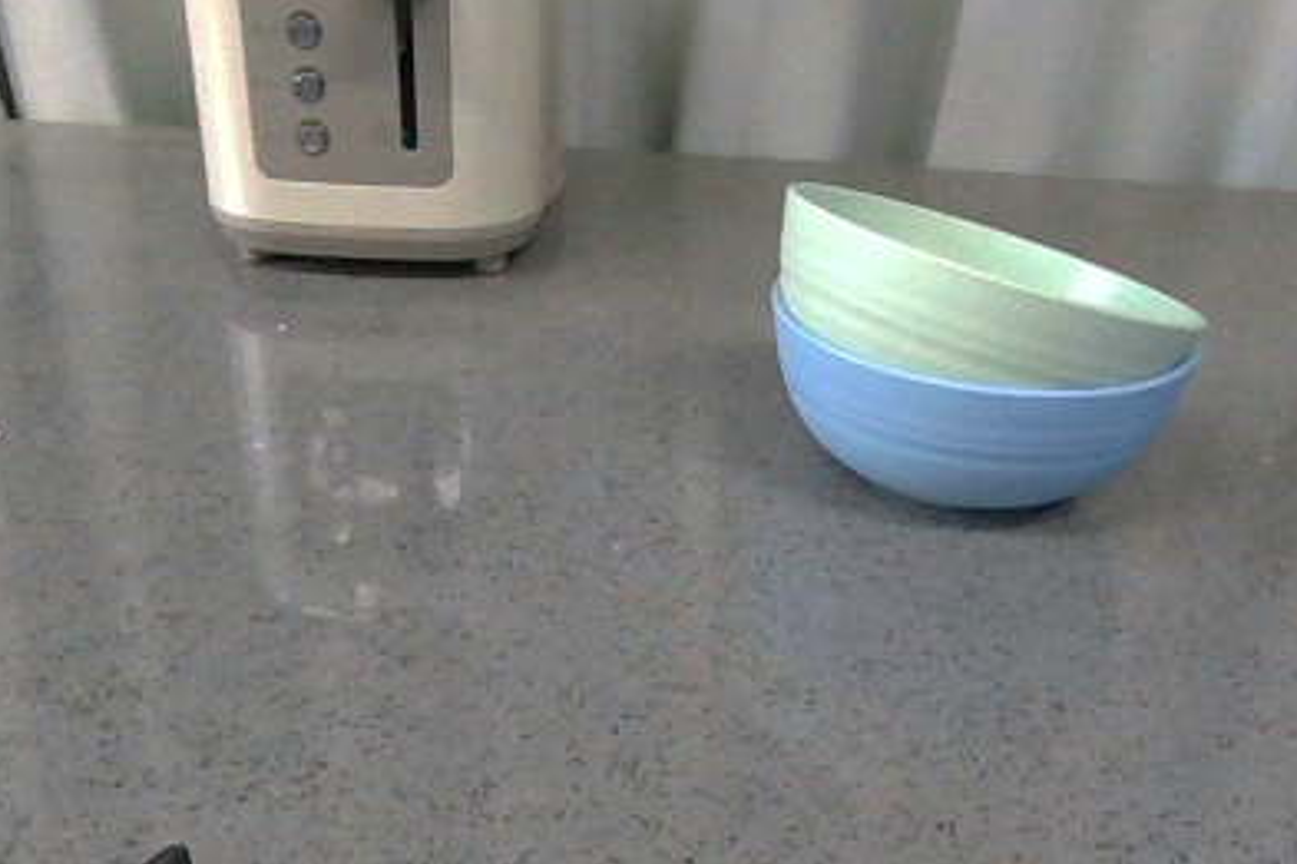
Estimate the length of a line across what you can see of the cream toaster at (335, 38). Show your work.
Actual size ≈ 15.0 cm
Opposite edges: (190, 38), (557, 38)
Size in the image = 557 - 190 = 367 px
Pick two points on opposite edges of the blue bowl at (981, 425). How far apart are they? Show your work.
Actual size ≈ 11.1 cm
Opposite edges: (788, 388), (1152, 439)
Size in the image = √((1152 - 788)² + (439 - 388)²) = 368 px
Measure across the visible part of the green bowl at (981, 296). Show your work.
Actual size ≈ 12.1 cm
Opposite edges: (781, 249), (1171, 366)
Size in the image = √((1171 - 781)² + (366 - 249)²) = 407 px
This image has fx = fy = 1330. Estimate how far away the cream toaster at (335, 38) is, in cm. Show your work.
Distance = focal length × actual size / size in the image = 1330 × 15.0 / 367 = 54.4 cm
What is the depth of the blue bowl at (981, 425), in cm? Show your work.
Distance = focal length × actual size / size in the image = 1330 × 11.1 / 368 = 40.1 cm
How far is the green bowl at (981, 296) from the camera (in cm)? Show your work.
Distance = focal length × actual size / size in the image = 1330 × 12.1 / 407 = 39.5 cm
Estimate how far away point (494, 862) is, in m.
0.281
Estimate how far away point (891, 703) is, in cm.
33.4
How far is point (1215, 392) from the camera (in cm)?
52.5
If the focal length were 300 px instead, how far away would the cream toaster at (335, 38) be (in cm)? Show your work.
Distance = focal length × actual size / size in the image = 300 × 15.0 / 367 = 12.3 cm
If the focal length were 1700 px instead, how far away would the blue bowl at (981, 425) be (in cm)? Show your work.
Distance = focal length × actual size / size in the image = 1700 × 11.1 / 368 = 51.3 cm
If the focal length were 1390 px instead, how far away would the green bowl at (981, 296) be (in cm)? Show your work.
Distance = focal length × actual size / size in the image = 1390 × 12.1 / 407 = 41.3 cm
